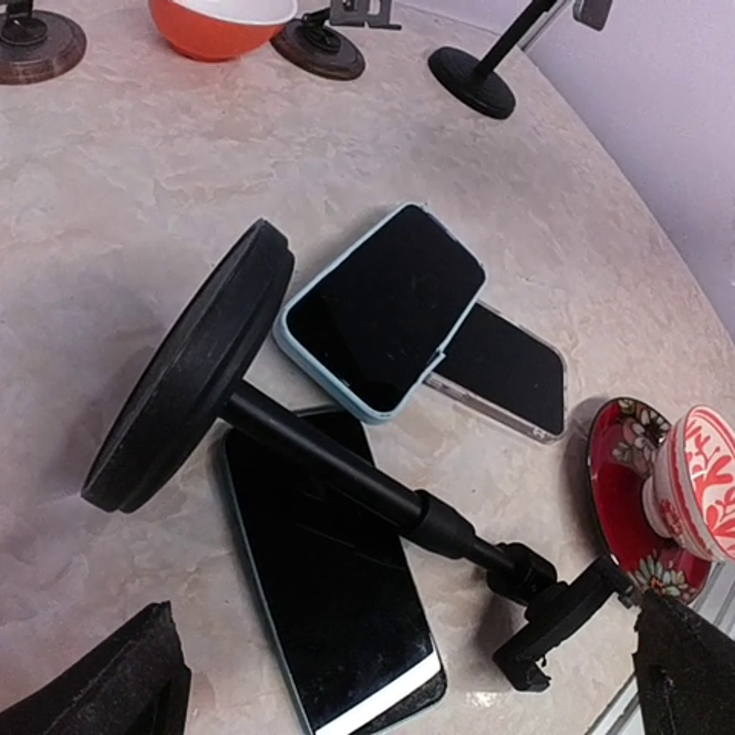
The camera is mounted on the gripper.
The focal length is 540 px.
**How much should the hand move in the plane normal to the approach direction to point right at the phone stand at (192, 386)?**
Left by 5.4 centimeters; up by 2.7 centimeters

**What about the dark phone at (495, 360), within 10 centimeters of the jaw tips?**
No

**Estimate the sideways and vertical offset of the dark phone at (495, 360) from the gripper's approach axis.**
Right by 5.7 centimeters; down by 5.5 centimeters

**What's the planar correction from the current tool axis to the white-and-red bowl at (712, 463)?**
Right by 23.9 centimeters; down by 14.0 centimeters

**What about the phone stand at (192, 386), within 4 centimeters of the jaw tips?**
No

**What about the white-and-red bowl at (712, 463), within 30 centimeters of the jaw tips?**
No

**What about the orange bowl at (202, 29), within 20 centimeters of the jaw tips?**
No

